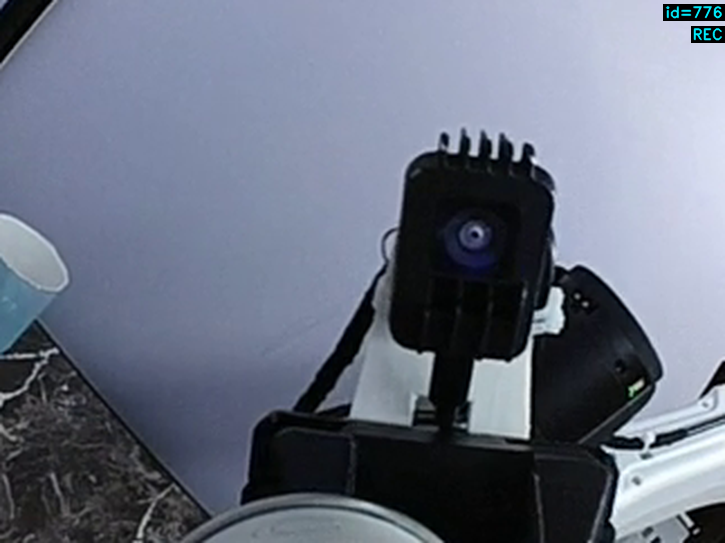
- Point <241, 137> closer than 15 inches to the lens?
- no
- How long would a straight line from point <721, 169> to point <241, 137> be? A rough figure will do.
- 19 inches
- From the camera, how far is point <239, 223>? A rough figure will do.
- 30 inches
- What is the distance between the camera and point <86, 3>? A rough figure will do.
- 30 inches
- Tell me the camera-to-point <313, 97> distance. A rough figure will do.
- 29 inches
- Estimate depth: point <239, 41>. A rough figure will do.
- 29 inches
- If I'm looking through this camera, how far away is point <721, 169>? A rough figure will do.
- 27 inches
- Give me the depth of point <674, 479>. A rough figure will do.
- 15 inches
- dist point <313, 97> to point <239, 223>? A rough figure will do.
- 6 inches
